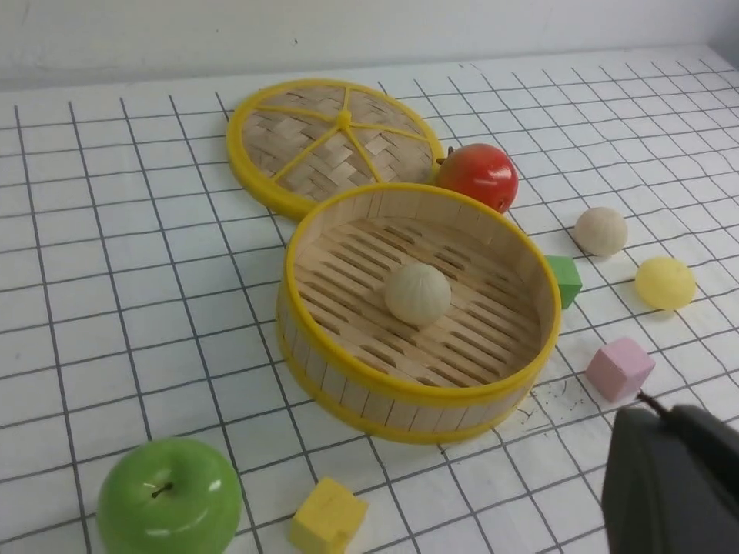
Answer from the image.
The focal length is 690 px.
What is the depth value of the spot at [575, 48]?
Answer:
38.5 in
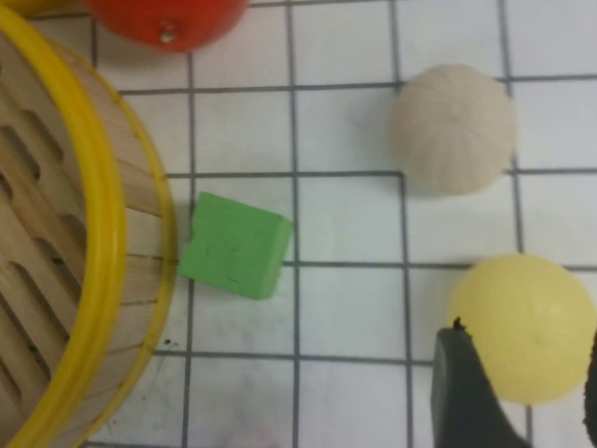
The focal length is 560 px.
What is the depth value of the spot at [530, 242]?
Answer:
9.4 in
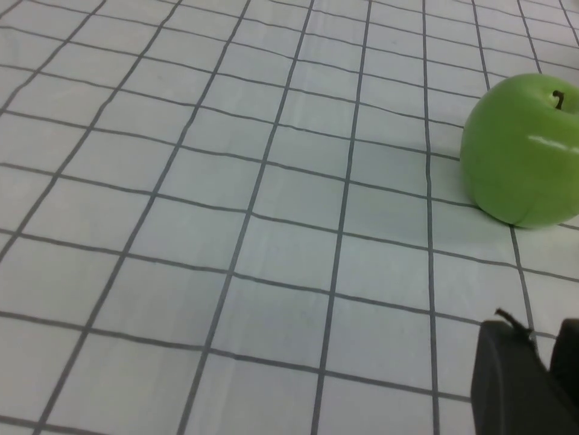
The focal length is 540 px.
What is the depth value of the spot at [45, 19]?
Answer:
14.6 in
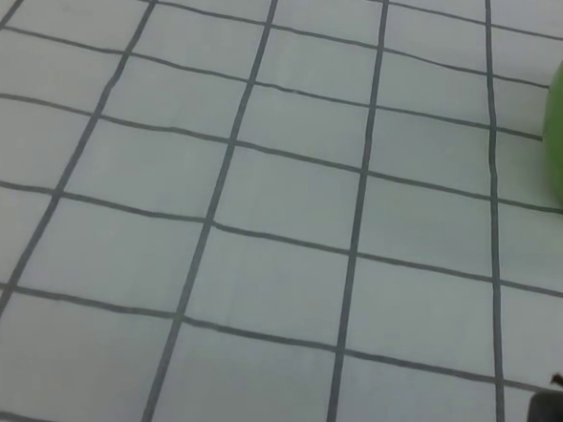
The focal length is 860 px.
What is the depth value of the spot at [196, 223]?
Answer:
10.8 in
